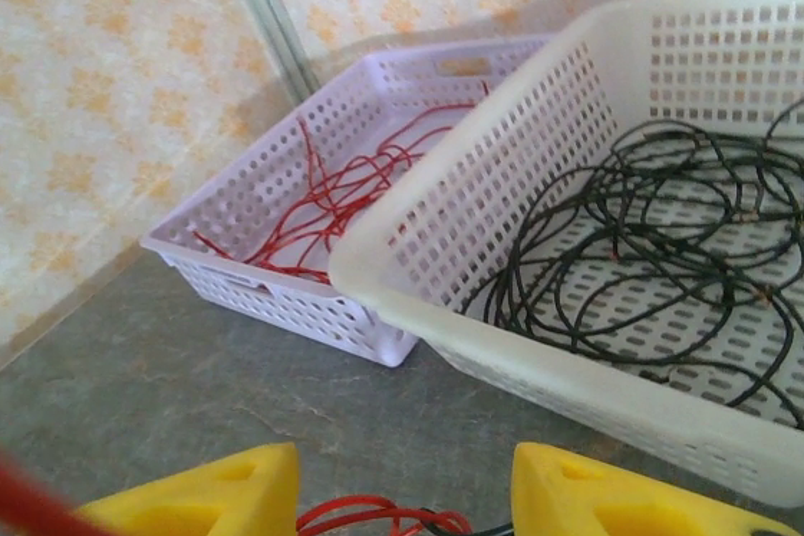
To aim the arm at the white basket at pixel <717, 56>, jog it 23.0 cm right and 2.7 cm up.
Moving straight along its axis, the tool tip reaches the level of the white basket at pixel <717, 56> after 36.6 cm.
